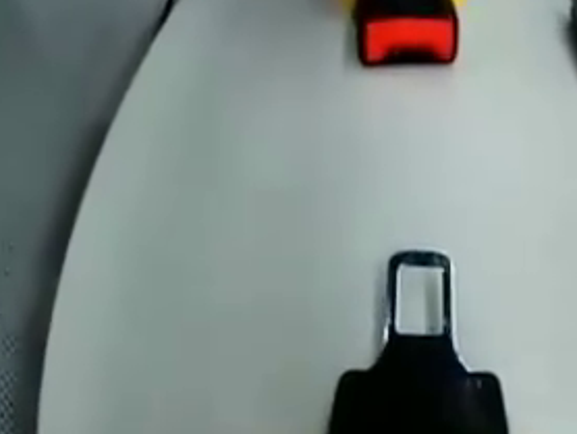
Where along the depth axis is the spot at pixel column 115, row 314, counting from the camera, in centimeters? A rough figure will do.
The distance from the camera to the spot at pixel column 115, row 314 is 16 centimeters.
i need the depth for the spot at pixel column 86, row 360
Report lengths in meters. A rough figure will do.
In camera coordinates, the spot at pixel column 86, row 360 has a depth of 0.16 meters.
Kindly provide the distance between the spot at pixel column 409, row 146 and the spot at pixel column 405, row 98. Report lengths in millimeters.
The spot at pixel column 405, row 98 lies at a distance from the spot at pixel column 409, row 146 of about 30 millimeters.
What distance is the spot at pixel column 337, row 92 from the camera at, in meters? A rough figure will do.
The z-distance from the camera to the spot at pixel column 337, row 92 is 0.20 meters.
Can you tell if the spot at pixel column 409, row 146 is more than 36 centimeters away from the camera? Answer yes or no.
no
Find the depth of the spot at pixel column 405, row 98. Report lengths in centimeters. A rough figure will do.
The spot at pixel column 405, row 98 lies at roughly 19 centimeters from the camera.
